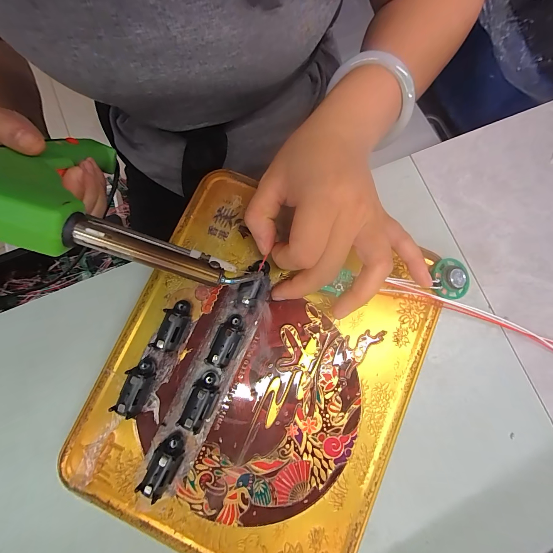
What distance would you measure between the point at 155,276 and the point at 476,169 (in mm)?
261

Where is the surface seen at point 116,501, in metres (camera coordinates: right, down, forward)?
(-0.100, 0.141, 0.174)

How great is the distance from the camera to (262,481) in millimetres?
172

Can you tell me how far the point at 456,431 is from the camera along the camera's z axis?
7.36 inches

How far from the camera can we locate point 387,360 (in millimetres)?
184

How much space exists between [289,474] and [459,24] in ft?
1.160

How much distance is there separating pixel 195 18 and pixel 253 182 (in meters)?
0.103

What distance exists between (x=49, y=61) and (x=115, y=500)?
294 millimetres

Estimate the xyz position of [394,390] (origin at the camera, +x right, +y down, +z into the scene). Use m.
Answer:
(0.077, 0.074, 0.181)

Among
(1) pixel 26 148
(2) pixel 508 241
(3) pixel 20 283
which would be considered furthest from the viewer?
(3) pixel 20 283

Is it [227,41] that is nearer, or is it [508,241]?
[227,41]

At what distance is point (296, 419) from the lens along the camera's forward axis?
0.583 ft

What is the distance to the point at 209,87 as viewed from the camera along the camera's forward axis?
21.3cm

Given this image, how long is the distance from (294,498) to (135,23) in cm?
31.3

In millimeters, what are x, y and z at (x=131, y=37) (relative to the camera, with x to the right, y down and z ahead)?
(-94, -155, 181)

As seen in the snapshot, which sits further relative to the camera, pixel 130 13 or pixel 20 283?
pixel 20 283

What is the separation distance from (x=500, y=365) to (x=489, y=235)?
95 millimetres

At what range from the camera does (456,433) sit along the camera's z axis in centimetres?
18.7

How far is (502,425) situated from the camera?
0.615ft

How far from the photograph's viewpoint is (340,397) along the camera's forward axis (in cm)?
18.0

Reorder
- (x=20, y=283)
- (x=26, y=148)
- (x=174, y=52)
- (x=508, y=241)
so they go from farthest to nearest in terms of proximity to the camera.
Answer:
(x=20, y=283) → (x=508, y=241) → (x=174, y=52) → (x=26, y=148)

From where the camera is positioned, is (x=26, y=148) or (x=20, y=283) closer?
(x=26, y=148)

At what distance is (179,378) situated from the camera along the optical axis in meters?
0.185
